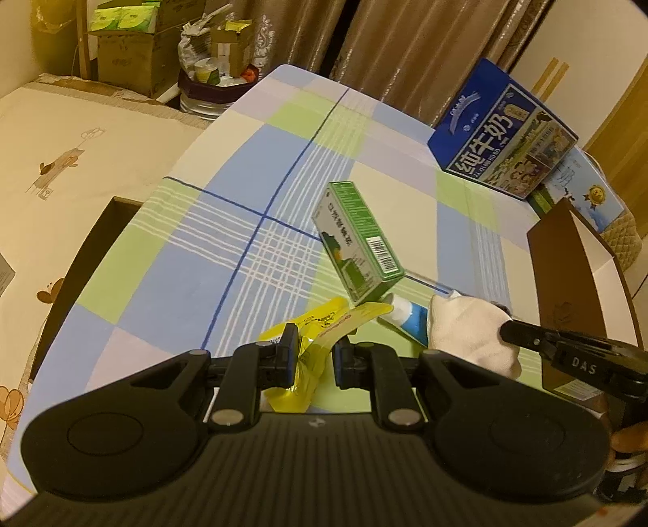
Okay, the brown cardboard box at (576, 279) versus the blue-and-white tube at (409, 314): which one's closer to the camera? the blue-and-white tube
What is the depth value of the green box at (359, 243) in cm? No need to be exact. The camera is 27 cm from the green box at (359, 243).
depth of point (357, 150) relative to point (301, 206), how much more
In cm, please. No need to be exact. It's 11 cm farther away.
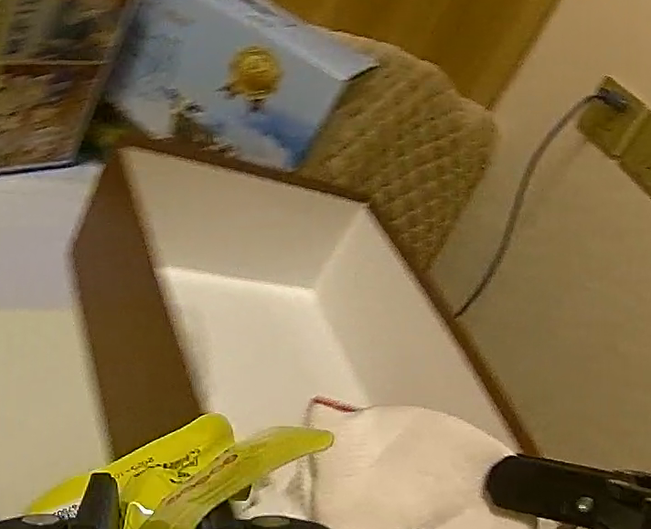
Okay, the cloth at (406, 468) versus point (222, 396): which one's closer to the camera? the cloth at (406, 468)
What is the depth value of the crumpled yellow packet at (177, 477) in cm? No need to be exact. The camera is 15 cm from the crumpled yellow packet at (177, 477).
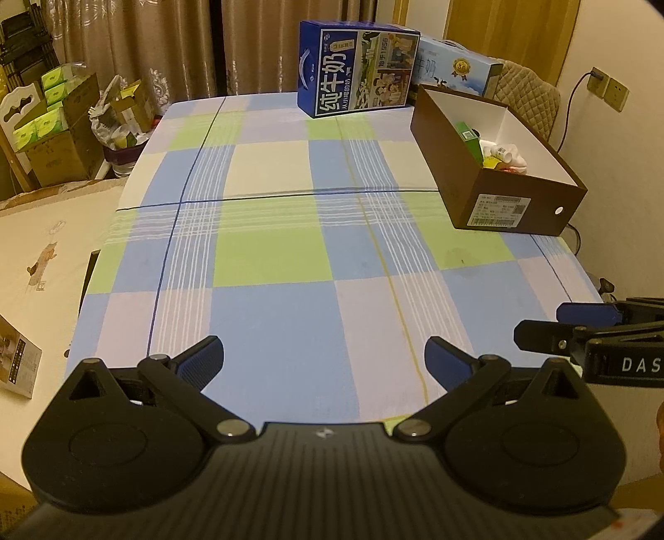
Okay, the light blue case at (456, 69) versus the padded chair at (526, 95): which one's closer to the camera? the light blue case
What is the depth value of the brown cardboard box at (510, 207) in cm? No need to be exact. The camera is 42 cm from the brown cardboard box at (510, 207).
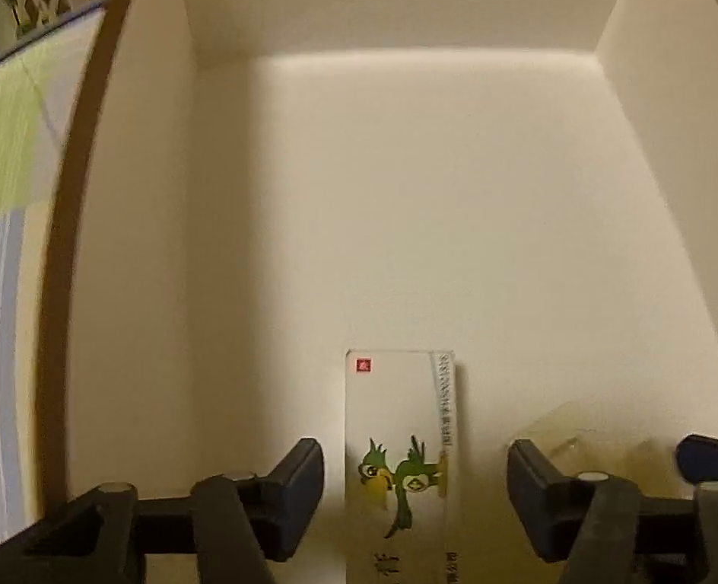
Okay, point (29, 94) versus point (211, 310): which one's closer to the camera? point (211, 310)
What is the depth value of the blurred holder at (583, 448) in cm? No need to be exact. The camera is 21 cm from the blurred holder at (583, 448).
